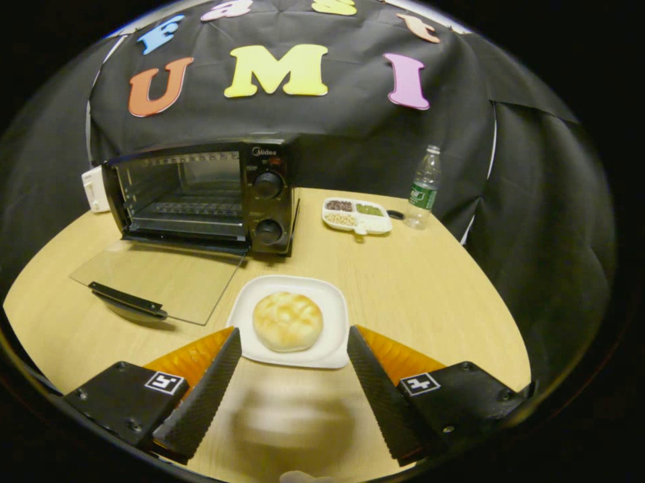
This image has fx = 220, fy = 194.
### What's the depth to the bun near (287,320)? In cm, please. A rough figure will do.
about 20 cm

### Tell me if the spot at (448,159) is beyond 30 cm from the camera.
yes

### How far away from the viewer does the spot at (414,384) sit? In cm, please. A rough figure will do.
about 7 cm

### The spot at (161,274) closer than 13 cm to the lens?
no

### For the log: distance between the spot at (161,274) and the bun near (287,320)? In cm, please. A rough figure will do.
about 25 cm

